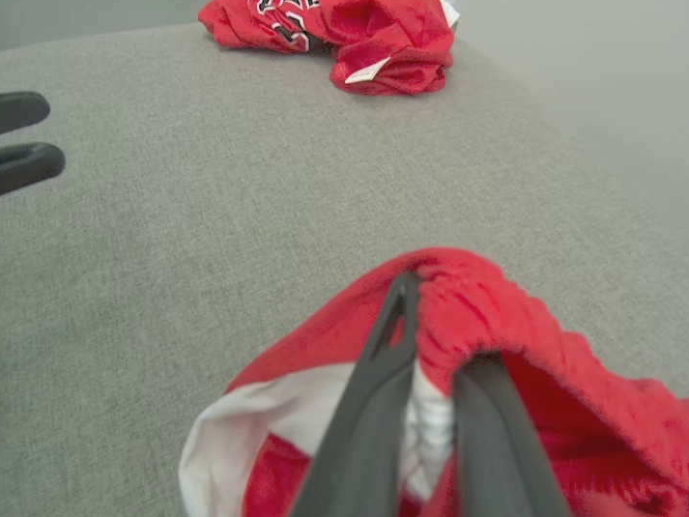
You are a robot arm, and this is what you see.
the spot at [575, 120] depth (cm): 67.8
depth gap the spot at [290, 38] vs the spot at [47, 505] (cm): 21.6
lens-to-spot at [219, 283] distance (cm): 24.7
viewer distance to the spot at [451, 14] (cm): 40.5
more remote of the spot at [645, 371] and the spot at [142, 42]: spot at [142, 42]
